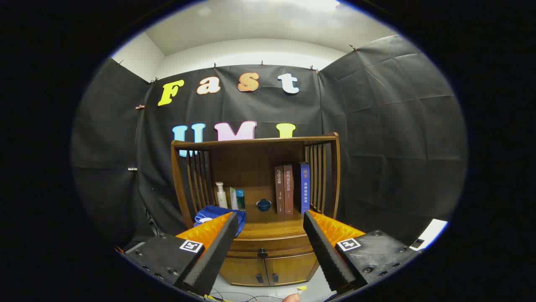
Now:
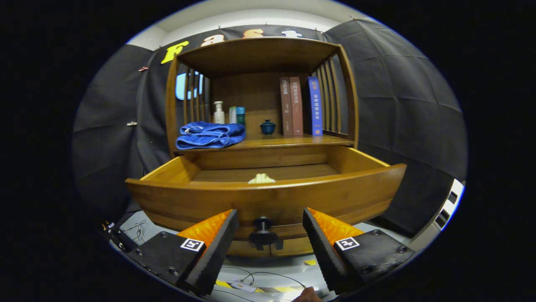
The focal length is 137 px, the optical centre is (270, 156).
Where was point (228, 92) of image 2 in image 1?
[226, 168]
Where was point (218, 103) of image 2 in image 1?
[220, 185]
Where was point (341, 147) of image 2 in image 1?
hidden
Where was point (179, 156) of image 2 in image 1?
hidden
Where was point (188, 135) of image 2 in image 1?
hidden
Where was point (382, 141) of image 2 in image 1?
[368, 197]
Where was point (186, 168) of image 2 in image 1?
hidden
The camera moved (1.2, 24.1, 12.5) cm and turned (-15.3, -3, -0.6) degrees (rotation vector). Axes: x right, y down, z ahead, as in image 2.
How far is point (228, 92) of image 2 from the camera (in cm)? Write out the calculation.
Match in image 1: (226, 168)
Lens distortion: too large to triangulate
Estimated depth ≈ 59.8 cm
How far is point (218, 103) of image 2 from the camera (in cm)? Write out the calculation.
Match in image 1: (220, 185)
Lens distortion: too large to triangulate
Estimated depth ≈ 50.8 cm
